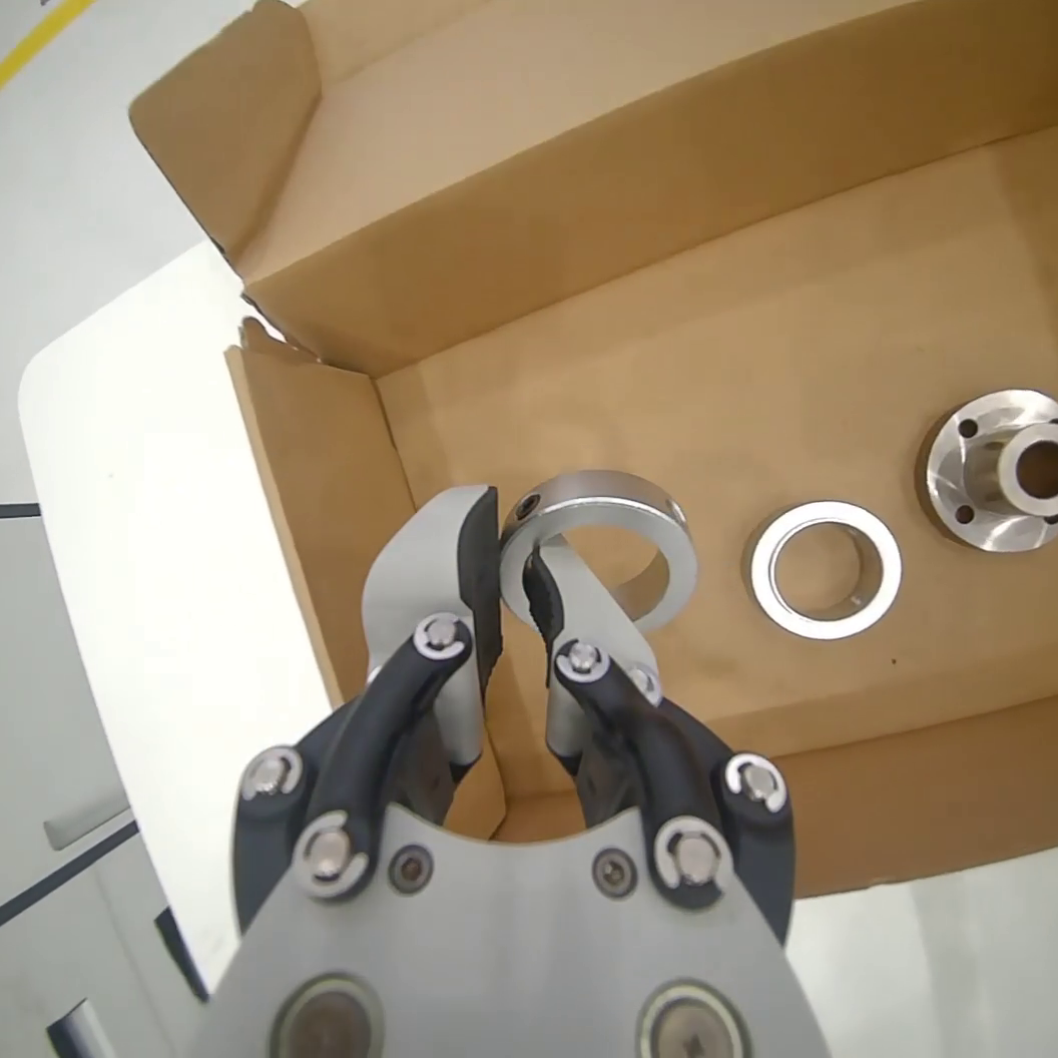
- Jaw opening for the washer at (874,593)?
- Approximately 5.0 centimeters.
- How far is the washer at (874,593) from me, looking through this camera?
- The camera is 16.5 centimeters from the washer at (874,593).
